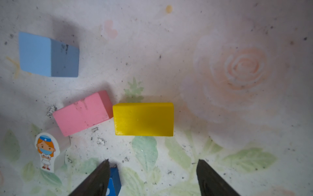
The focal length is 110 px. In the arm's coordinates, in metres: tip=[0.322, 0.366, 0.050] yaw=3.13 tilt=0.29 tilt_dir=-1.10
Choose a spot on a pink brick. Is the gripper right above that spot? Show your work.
Pink brick: at (82, 113)
Going straight down, the gripper lands at: (156, 143)
Gap right in the image ≈ -0.075 m
Gap up in the image ≈ 0.035 m
Image right, in the arm's axes = (cos(yaw), sin(yaw)) = (cos(3.13), sin(3.13)) = (-1.000, 0.012)
Image up, in the arm's axes = (-sin(yaw), cos(yaw)) = (-0.012, -1.000)
Move = gap right * image right + gap up * image up = -0.075 * (-1.000, 0.012) + 0.035 * (-0.012, -1.000) = (0.075, -0.036) m
Target = tip + move = (0.322, 0.366) + (0.075, -0.036) = (0.397, 0.330) m
Distance to move = sqrt(0.075^2 + (-0.036)^2) = 0.083 m
Lined up (within 0.02 m)? 0.083 >= 0.02, so no
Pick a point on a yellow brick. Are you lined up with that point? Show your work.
Yellow brick: at (143, 118)
Going straight down, the gripper lands at: (156, 143)
Gap right in the image ≈ -0.010 m
Gap up in the image ≈ 0.032 m
Image right, in the arm's axes = (cos(yaw), sin(yaw)) = (cos(3.13), sin(3.13)) = (-1.000, 0.012)
Image up, in the arm's axes = (-sin(yaw), cos(yaw)) = (-0.012, -1.000)
Move = gap right * image right + gap up * image up = -0.010 * (-1.000, 0.012) + 0.032 * (-0.012, -1.000) = (0.010, -0.032) m
Target = tip + move = (0.322, 0.366) + (0.010, -0.032) = (0.332, 0.334) m
Distance to move = sqrt(0.010^2 + (-0.032)^2) = 0.034 m
Lined up (within 0.02 m)? 0.034 >= 0.02, so no
